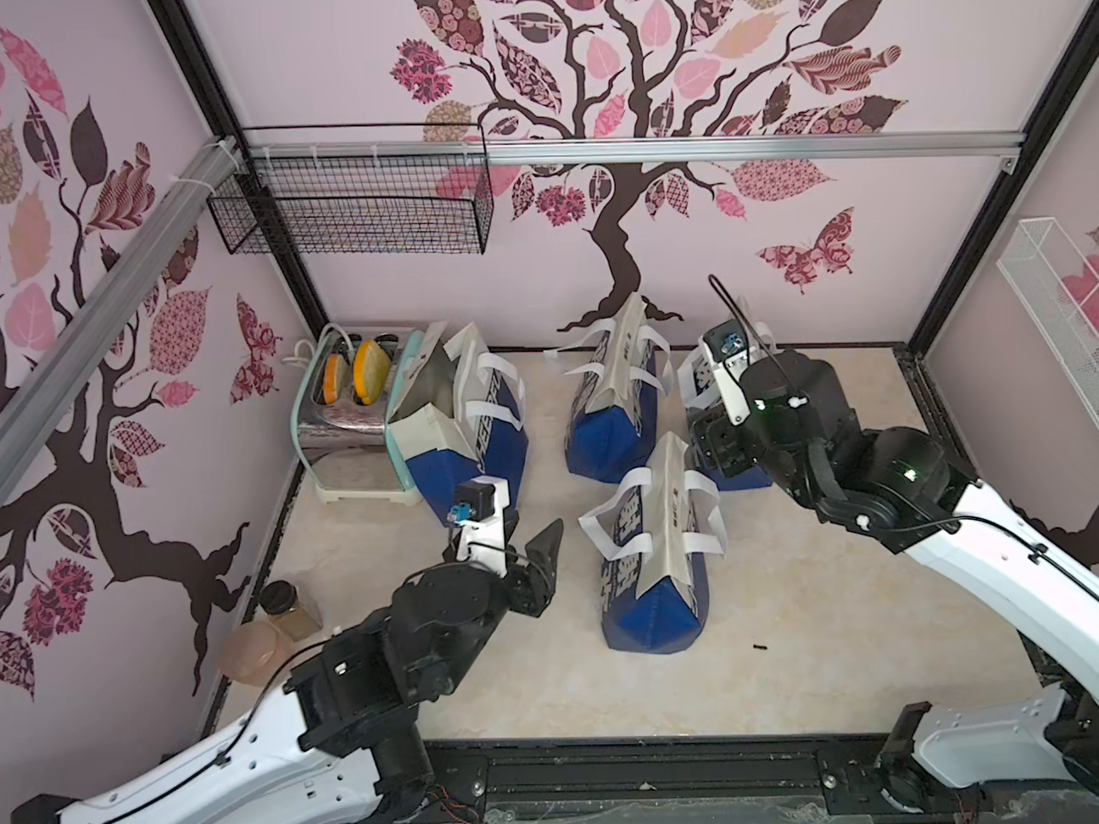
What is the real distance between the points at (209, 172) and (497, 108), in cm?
40.5
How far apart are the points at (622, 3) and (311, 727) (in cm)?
88.1
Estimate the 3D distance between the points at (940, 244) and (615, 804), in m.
1.03
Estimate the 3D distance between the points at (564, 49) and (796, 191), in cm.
43.9
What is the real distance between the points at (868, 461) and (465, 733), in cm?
63.0
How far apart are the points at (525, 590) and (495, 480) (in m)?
0.11
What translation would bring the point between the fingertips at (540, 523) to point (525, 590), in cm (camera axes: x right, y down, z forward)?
-0.5, 4.5, -9.7
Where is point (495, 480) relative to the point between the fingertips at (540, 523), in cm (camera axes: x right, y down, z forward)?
-3.4, -5.9, -9.4
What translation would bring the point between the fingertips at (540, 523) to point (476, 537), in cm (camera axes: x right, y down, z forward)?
-4.8, -0.9, -11.5
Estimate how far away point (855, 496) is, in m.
0.45
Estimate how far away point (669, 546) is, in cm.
67.9
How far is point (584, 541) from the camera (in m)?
0.79
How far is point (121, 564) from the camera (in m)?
0.72
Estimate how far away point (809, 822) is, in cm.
72.8
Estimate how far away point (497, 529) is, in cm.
57.7
